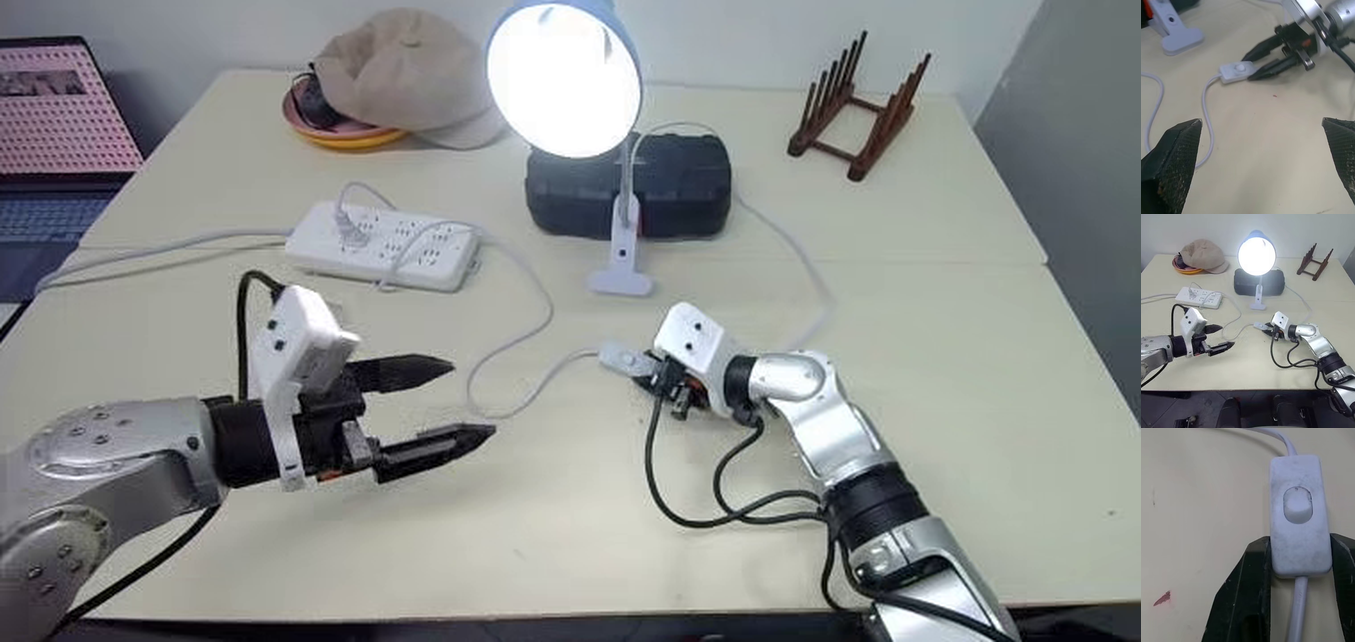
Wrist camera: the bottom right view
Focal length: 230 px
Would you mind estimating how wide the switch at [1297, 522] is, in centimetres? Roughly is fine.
Around 1 centimetre, I'd say.
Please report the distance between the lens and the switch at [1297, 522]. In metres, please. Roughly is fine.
0.09 metres from the camera.
